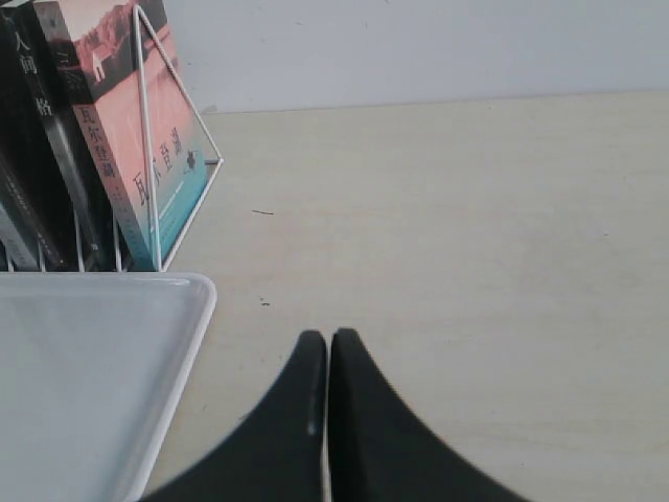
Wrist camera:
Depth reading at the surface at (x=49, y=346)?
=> 367 mm
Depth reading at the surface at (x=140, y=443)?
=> 299 mm
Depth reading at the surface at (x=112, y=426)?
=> 310 mm
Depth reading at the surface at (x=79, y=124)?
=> 342 mm
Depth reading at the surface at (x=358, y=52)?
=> 628 mm
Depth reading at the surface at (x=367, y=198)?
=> 494 mm
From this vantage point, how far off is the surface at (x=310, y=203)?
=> 495 mm
